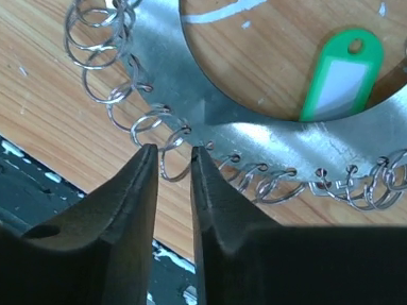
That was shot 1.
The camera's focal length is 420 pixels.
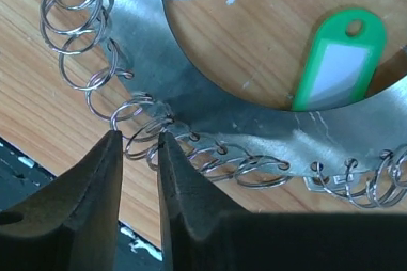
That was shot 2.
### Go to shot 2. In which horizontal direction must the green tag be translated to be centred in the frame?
left

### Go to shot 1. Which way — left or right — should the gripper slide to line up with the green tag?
right

